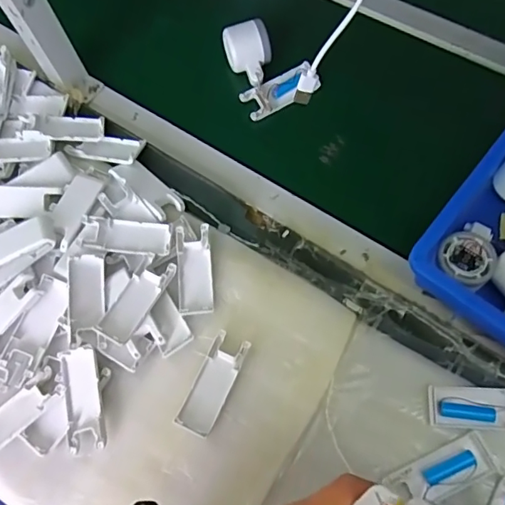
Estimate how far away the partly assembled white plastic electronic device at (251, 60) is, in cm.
66.8
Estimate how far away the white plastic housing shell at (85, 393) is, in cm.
51.9
